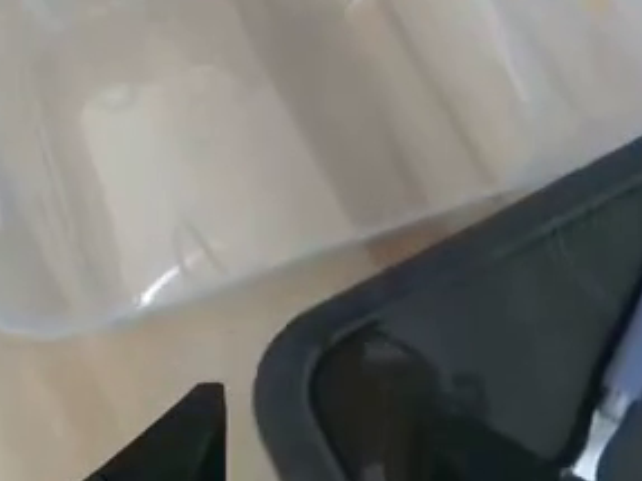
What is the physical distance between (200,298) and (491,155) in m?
0.117

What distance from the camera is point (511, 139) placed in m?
0.272

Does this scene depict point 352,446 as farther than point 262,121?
No

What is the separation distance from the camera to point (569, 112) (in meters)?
0.274

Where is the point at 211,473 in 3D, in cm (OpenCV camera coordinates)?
(-1.3, 2.7, 8.2)

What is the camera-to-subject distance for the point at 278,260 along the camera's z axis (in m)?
0.265

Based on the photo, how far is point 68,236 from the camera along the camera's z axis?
0.875 ft

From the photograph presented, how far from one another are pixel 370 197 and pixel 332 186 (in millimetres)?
14

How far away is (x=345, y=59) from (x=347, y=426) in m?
0.134

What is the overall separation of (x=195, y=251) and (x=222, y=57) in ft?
0.247

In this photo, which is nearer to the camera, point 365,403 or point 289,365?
point 289,365

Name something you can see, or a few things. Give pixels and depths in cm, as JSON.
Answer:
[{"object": "table", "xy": [3, 435], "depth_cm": 25.4}]

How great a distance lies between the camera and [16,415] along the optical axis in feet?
0.838

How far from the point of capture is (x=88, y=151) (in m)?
0.272

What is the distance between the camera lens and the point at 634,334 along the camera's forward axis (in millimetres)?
252

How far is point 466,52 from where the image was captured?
27.8 cm

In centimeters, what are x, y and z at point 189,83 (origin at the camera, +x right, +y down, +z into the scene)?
(-5.1, -5.9, 27.6)
